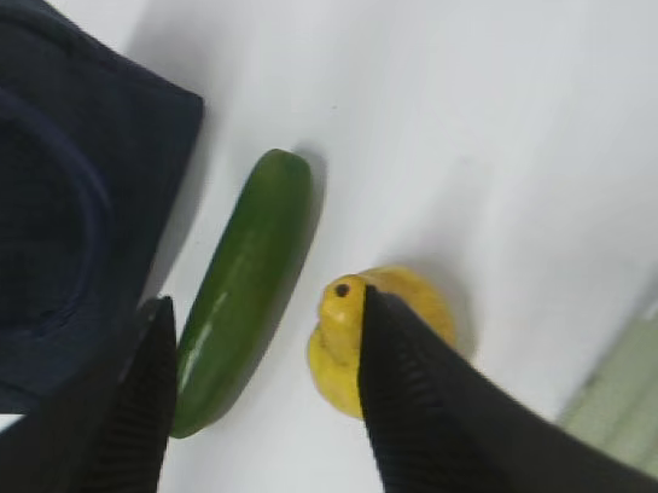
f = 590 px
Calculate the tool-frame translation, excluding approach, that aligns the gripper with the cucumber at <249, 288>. Left: 1 cm, then down: 10 cm.
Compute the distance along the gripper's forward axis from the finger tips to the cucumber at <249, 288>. Around 19 cm.
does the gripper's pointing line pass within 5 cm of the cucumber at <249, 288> No.
